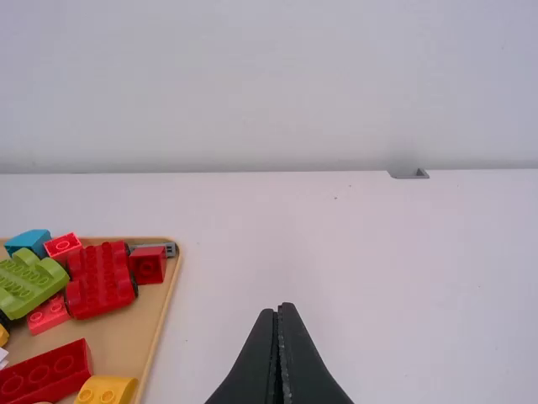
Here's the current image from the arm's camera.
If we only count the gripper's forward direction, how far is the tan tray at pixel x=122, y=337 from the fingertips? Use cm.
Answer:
14.3
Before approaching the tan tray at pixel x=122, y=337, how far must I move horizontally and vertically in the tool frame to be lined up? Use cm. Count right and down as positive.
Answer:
[-14.0, 16.5]
